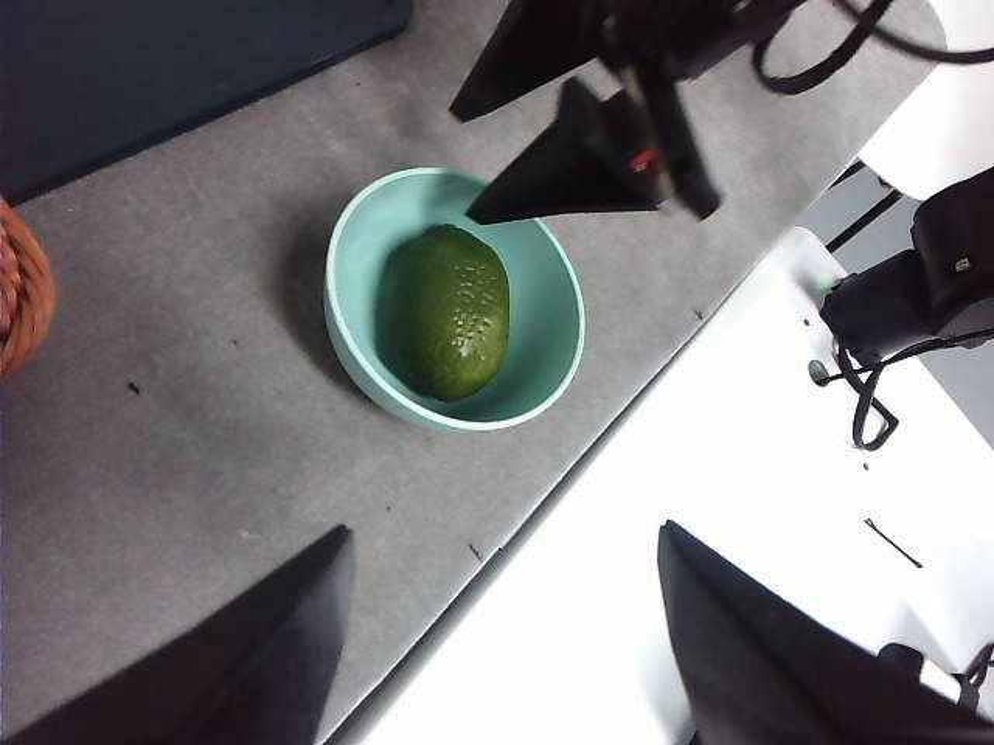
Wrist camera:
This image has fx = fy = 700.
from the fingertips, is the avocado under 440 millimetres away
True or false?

True.

